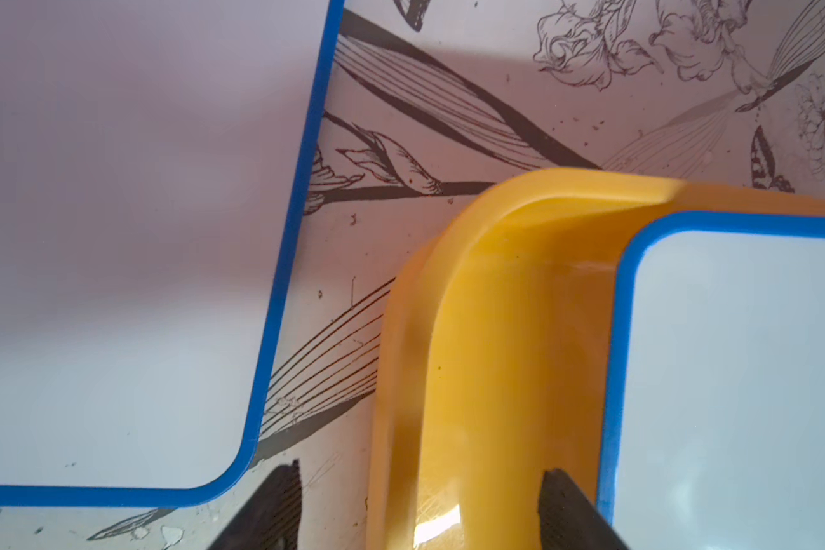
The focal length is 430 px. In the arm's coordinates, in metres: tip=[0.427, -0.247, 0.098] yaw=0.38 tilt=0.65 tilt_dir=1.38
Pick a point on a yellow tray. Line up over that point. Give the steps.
Yellow tray: pixel (449, 431)
Going straight down, the gripper lands at: (405, 470)
Offset right in the picture: about 0.044 m
Offset up in the picture: about -0.017 m, after correcting for the viewing angle (in raw pixels, the point is above the landing spot)
Picture right, in the arm's axes = (cos(yaw), sin(yaw)) = (cos(0.38), sin(0.38)) = (0.929, 0.371)
Picture up, in the arm's axes = (-sin(yaw), cos(yaw)) = (-0.371, 0.929)
Move = offset right * picture right + offset up * picture up = 0.044 * (0.929, 0.371) + (-0.017) * (-0.371, 0.929) = (0.047, 0.001) m
Target = tip + move = (0.427, -0.247) + (0.047, 0.001) = (0.474, -0.246) m
Distance to move = sqrt(0.047^2 + 0.001^2) = 0.047 m
Already lined up (within 0.02 m)? 0.047 >= 0.02, so no
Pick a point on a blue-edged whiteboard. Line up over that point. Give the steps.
Blue-edged whiteboard: pixel (85, 56)
Going straight down, the gripper lands at: (405, 470)
Offset right in the picture: about -0.088 m
Offset up in the picture: about 0.112 m
Picture right, in the arm's axes = (cos(yaw), sin(yaw)) = (cos(0.38), sin(0.38)) = (0.929, 0.371)
Picture up, in the arm's axes = (-sin(yaw), cos(yaw)) = (-0.371, 0.929)
Move = offset right * picture right + offset up * picture up = -0.088 * (0.929, 0.371) + 0.112 * (-0.371, 0.929) = (-0.123, 0.071) m
Target = tip + move = (0.427, -0.247) + (-0.123, 0.071) = (0.304, -0.176) m
Distance to move = sqrt((-0.123)^2 + 0.071^2) = 0.142 m
Already lined up (within 0.02 m)? 0.142 >= 0.02, so no
